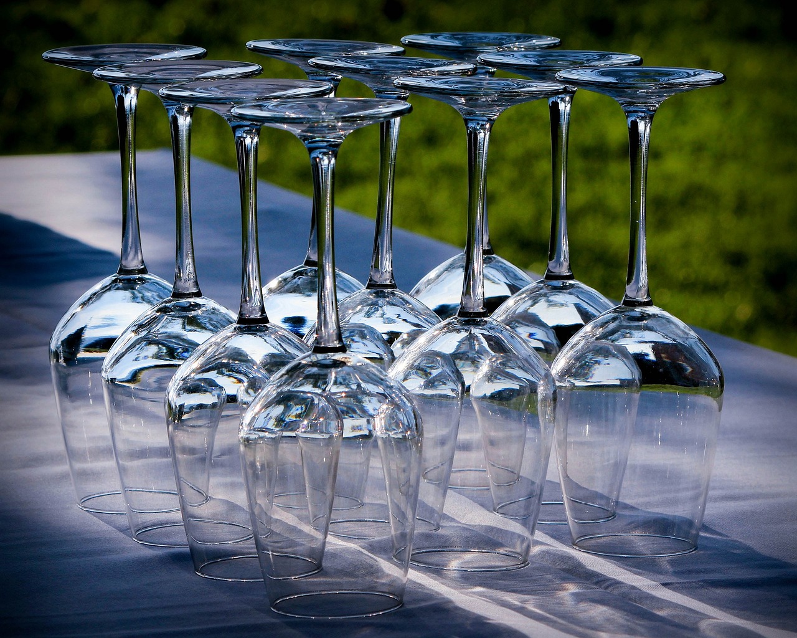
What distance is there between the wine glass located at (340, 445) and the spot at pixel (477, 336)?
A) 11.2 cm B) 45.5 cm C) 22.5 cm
A
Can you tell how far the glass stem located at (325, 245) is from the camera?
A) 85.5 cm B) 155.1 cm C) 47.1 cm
A
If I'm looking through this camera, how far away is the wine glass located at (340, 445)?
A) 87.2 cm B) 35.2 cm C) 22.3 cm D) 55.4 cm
A
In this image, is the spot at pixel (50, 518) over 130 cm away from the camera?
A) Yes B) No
B
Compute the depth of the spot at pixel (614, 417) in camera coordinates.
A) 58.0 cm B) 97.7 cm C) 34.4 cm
B
